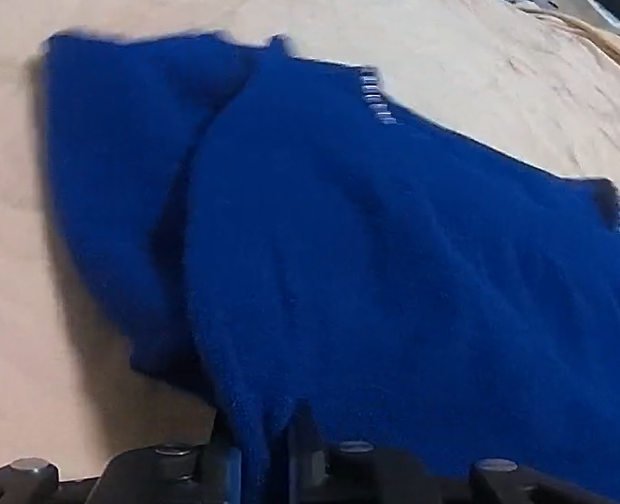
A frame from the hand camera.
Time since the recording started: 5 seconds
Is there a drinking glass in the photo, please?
No, there is no drinking glass in the photo.
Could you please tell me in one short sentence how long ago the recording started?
The recording started 5 seconds ago.
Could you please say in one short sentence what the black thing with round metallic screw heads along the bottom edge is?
It is the gripper.
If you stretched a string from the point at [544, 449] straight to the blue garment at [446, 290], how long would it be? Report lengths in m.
0.055
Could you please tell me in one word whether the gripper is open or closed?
Closed
